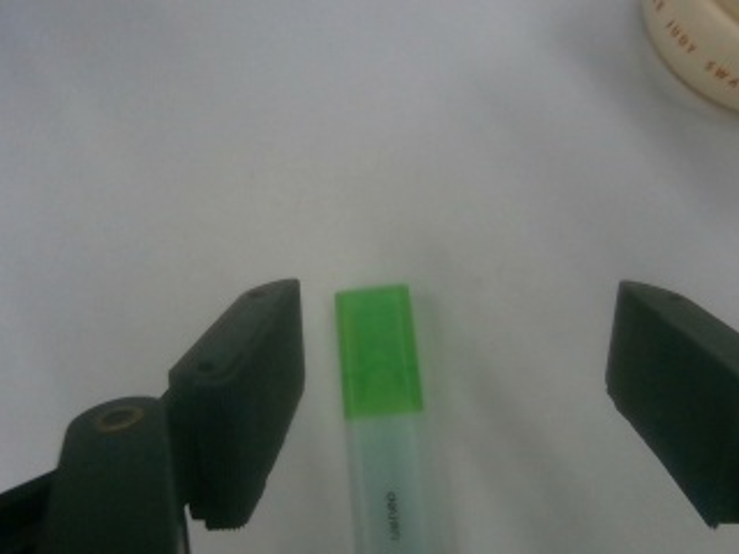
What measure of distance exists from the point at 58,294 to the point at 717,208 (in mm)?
237

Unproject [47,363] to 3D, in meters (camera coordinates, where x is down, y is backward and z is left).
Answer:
(0.030, -0.181, 0.110)

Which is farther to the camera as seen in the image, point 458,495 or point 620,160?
point 620,160

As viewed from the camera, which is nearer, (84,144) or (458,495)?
(458,495)

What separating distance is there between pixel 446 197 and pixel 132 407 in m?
0.135

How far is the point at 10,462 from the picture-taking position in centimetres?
17.3

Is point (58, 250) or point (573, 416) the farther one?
point (58, 250)

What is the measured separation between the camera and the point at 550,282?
0.553 feet

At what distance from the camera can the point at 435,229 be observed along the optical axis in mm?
178

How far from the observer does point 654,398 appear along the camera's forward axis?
0.081 meters

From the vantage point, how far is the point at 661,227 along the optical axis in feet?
0.555

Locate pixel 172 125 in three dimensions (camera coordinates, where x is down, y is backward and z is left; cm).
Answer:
(-5.9, -20.1, 7.6)

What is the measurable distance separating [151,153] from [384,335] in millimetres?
118

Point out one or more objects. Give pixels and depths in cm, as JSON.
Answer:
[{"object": "green-capped marker", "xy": [382, 405], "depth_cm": 14.9}]

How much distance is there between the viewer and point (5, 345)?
0.604 feet

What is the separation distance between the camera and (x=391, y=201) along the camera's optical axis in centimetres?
18.3

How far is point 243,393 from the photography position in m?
0.072

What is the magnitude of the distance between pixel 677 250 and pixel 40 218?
9.12 inches
